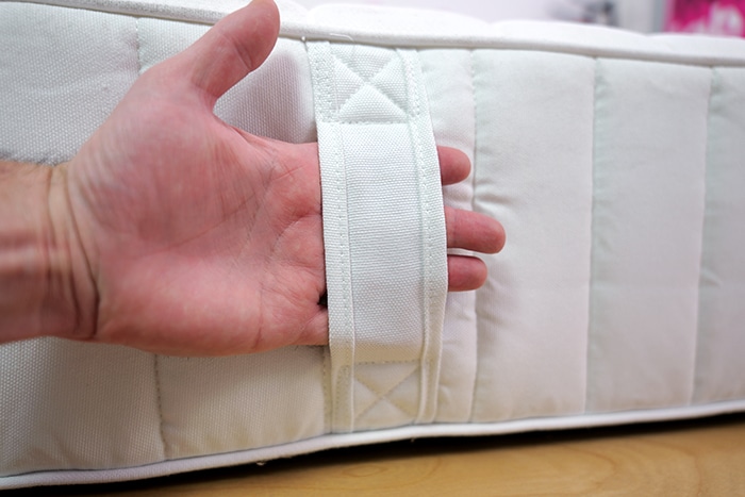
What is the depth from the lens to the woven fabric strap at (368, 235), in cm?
21.1
